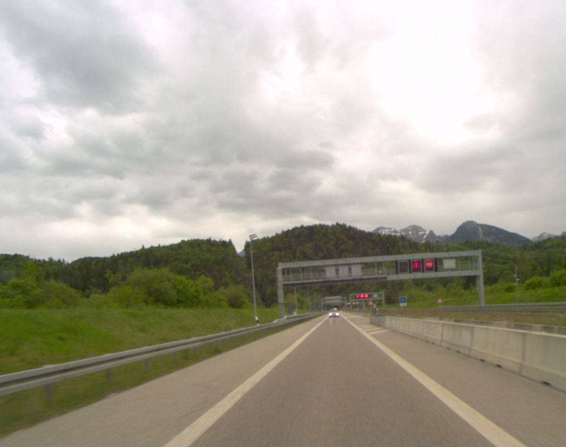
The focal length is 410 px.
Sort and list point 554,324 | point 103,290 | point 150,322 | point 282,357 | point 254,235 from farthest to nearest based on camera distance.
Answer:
1. point 254,235
2. point 103,290
3. point 150,322
4. point 282,357
5. point 554,324

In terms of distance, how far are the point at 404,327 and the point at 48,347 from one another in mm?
17419

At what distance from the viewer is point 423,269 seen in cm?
5904

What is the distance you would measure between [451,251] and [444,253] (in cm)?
120

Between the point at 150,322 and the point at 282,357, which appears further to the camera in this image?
the point at 150,322

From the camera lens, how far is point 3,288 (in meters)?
26.4

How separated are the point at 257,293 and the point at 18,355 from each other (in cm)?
3612

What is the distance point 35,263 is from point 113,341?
39.2 feet

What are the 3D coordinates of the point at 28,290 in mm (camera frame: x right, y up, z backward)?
(-14886, -4132, -26254)

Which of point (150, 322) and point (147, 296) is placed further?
point (147, 296)

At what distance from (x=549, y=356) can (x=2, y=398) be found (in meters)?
8.99

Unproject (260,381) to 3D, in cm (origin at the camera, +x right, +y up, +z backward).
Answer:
(-53, -375, -947)

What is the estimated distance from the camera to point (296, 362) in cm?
1270

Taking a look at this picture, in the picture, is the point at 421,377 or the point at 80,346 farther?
the point at 80,346

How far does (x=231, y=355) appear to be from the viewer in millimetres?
15817

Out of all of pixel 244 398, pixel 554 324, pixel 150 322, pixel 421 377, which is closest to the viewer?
pixel 244 398

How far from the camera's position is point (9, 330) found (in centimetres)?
1511

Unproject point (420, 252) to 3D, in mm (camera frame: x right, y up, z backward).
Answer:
(20792, -4128, -60185)

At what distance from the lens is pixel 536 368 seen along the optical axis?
699 centimetres

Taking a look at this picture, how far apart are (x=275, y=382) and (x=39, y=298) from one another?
22.2 metres

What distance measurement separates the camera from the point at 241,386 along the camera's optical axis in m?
8.97

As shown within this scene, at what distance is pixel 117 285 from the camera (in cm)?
4284

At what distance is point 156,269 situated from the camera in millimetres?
44680
